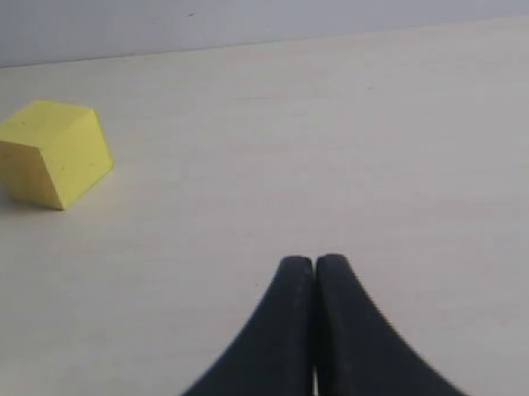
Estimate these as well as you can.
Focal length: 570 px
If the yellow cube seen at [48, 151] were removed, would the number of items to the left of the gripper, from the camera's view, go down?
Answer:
yes
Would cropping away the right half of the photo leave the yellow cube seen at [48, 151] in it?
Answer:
yes
